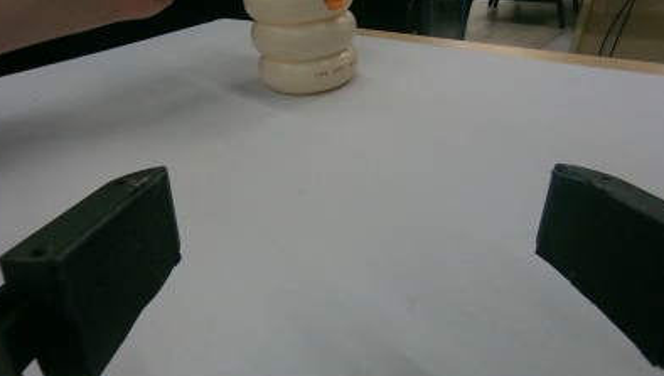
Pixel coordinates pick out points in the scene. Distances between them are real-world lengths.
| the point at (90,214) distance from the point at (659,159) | 29.4 cm |
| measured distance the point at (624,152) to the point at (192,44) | 55.3 cm |
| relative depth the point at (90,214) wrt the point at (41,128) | -28.6 cm |
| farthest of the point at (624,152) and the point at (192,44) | the point at (192,44) |
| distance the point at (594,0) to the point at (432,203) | 146.1 cm |
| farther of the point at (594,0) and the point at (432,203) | the point at (594,0) |
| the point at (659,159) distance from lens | 22.4 cm |
